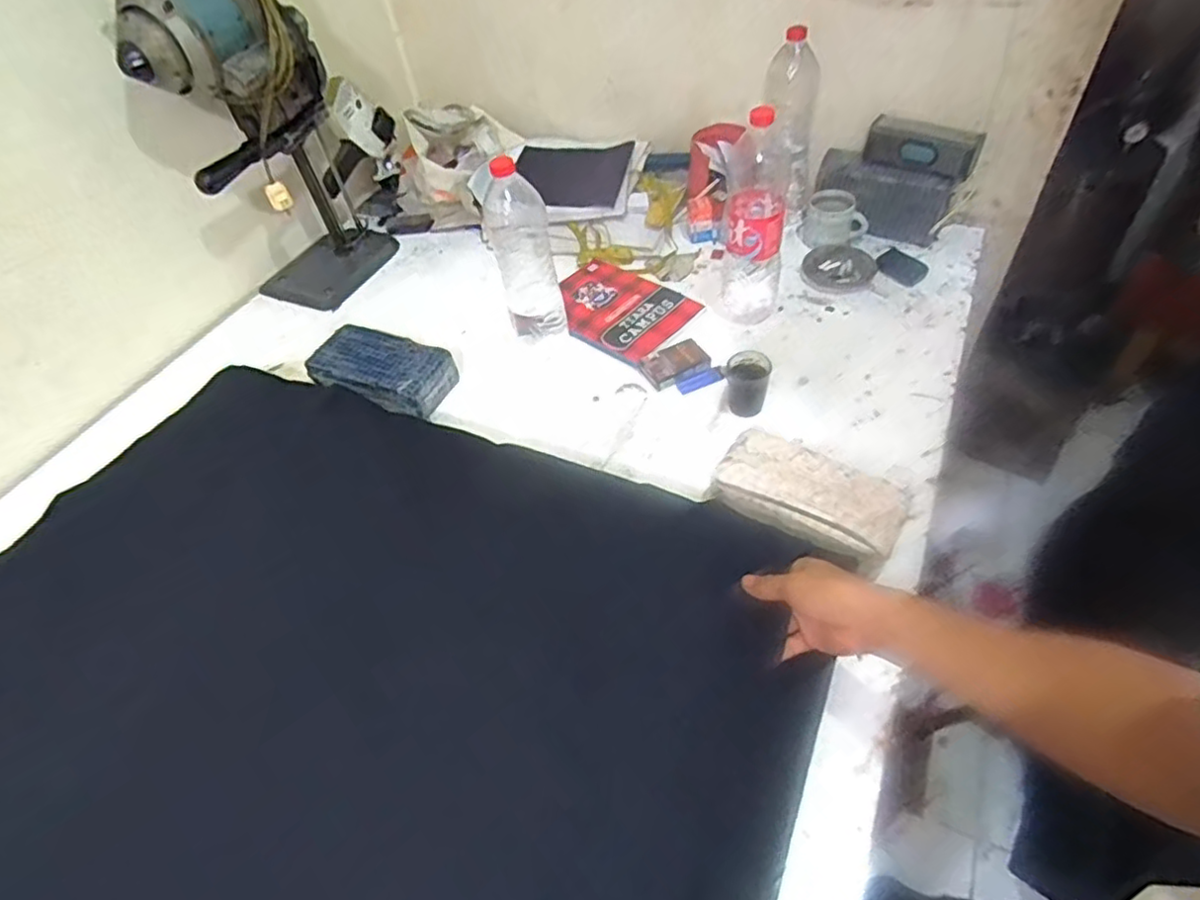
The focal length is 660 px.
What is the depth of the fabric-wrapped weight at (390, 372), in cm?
102.4
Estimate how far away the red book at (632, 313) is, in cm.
110.5
